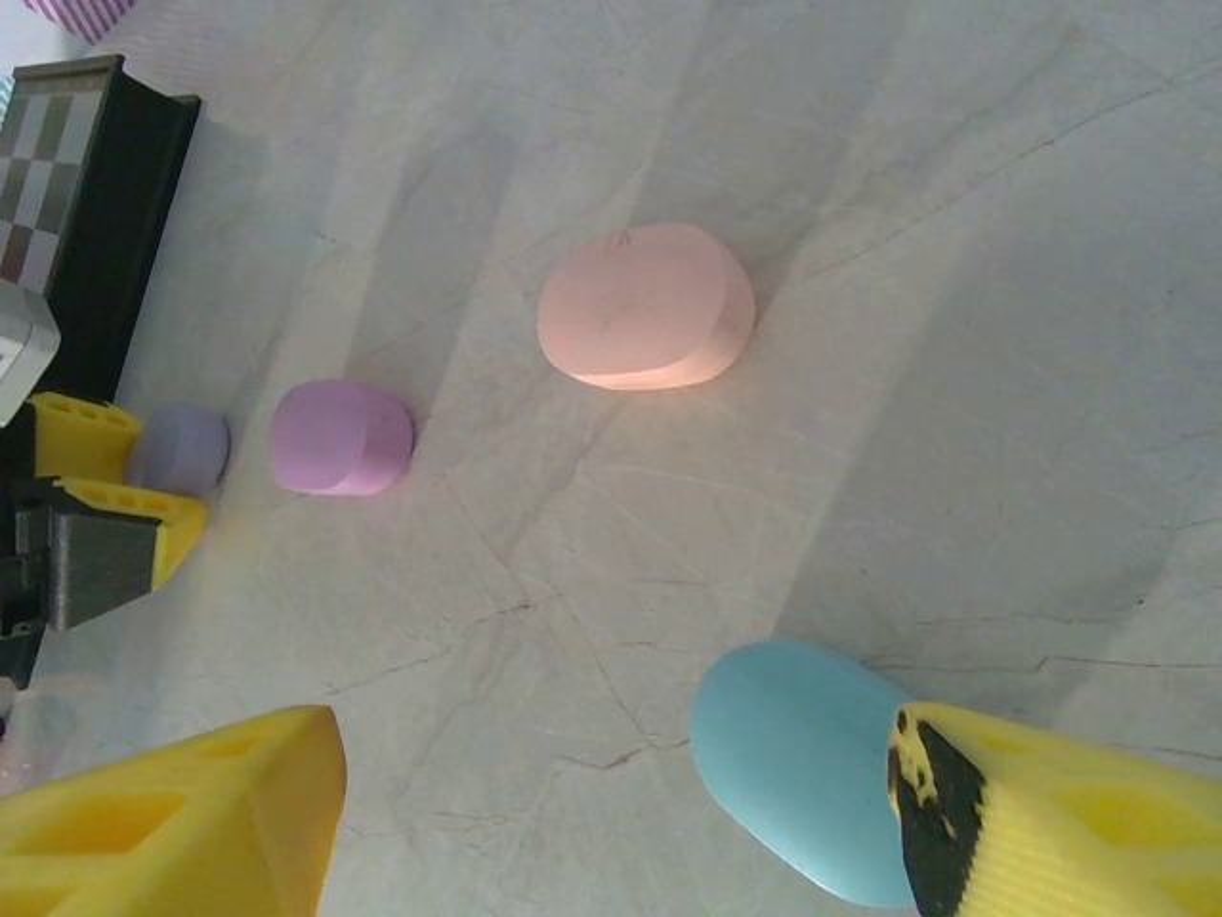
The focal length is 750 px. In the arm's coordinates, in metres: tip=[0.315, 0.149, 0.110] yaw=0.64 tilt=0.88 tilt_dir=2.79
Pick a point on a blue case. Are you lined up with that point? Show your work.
Blue case: at (793, 765)
Going straight down, the gripper lands at: (814, 703)
Gap right in the image ≈ -0.005 m
Gap up in the image ≈ -0.012 m
Image right, in the arm's axes = (cos(yaw), sin(yaw)) = (cos(0.64), sin(0.64)) = (0.802, 0.597)
Image up, in the arm's axes = (-sin(yaw), cos(yaw)) = (-0.597, 0.802)
Move = gap right × image right + gap up × image up = -0.005 × (0.802, 0.597) + (-0.012) × (-0.597, 0.802) = (0.003, -0.013) m
New position = tip + move = (0.315, 0.149) + (0.003, -0.013) = (0.318, 0.136) m
Distance to move = √(0.003² + (-0.013)²) = 0.013 m
Lined up (within 0.02 m)? 0.013 < 0.02, so yes
